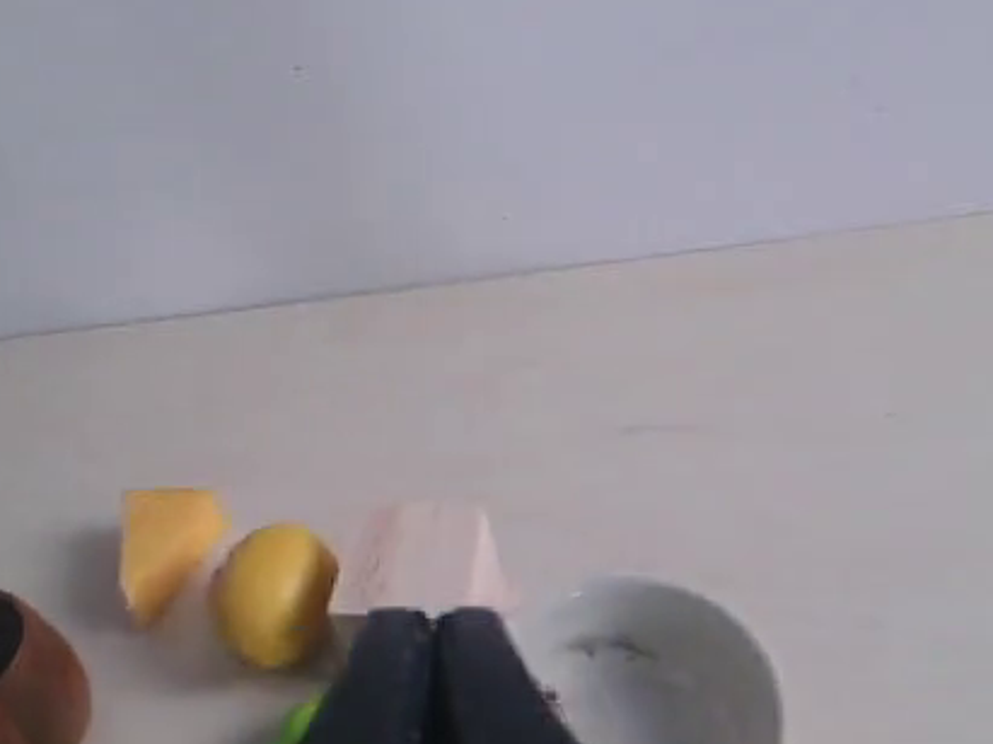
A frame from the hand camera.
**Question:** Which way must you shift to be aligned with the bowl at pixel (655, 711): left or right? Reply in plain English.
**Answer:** The bowl at pixel (655, 711) lies to the gripper's right.

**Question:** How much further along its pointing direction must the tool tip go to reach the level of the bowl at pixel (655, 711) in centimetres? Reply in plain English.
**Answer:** The forward distance from the fingertips along the gripper's axis to the bowl at pixel (655, 711) is 32.1 centimeters.

